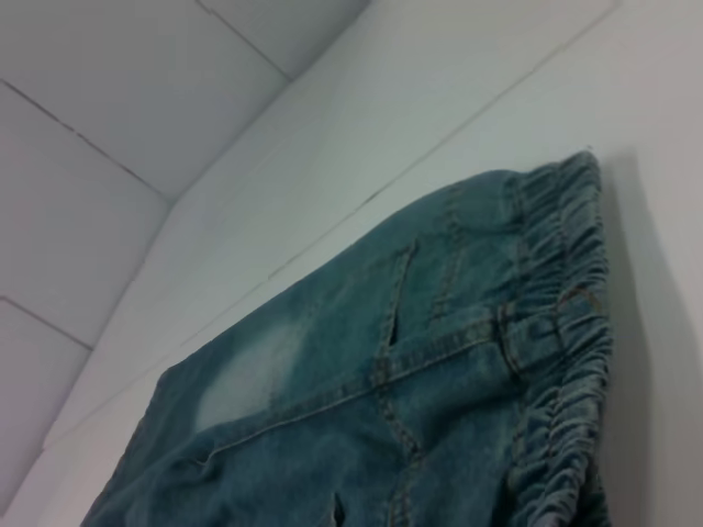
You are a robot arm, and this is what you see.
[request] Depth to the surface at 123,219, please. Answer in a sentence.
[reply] I'd say 49.2 inches.
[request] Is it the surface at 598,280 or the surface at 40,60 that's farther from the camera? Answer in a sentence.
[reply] The more distant is the surface at 40,60.
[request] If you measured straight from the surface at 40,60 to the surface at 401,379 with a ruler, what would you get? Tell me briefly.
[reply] Approximately 43.2 inches.
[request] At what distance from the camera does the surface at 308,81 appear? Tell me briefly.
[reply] 42.2 inches or so.
